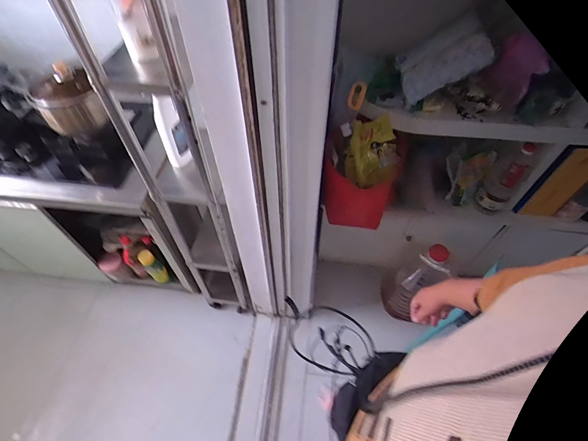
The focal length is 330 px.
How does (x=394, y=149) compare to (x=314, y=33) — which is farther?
(x=394, y=149)

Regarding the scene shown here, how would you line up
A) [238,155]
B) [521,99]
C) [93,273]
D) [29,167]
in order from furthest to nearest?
[93,273] > [29,167] > [521,99] > [238,155]

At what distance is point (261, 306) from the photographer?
1428mm

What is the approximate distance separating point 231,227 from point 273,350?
667 mm

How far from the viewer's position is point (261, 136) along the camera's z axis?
0.67 metres

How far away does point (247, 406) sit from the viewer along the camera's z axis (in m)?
1.26

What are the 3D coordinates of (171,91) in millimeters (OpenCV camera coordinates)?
(-234, -247, 627)

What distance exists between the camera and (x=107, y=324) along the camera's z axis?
1.47 metres

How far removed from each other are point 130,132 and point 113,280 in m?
0.93

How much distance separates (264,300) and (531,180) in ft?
3.44

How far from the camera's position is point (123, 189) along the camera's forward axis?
96.3cm

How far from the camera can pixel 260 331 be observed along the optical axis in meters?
1.44

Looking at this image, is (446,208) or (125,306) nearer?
(446,208)

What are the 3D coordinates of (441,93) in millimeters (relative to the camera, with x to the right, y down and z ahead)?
(417, -361, 930)

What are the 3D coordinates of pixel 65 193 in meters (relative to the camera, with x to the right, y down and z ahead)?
(-0.712, -0.084, 1.021)

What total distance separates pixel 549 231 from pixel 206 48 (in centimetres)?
129.4

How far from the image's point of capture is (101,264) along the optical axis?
1.36 metres

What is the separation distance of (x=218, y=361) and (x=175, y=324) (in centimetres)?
26.8

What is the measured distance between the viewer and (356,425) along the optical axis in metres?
0.47

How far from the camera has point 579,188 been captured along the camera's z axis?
1.04 m

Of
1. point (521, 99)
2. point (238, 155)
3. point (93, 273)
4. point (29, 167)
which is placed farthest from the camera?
point (93, 273)

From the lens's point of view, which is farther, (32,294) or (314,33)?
(32,294)

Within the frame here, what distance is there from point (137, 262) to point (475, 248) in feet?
4.45
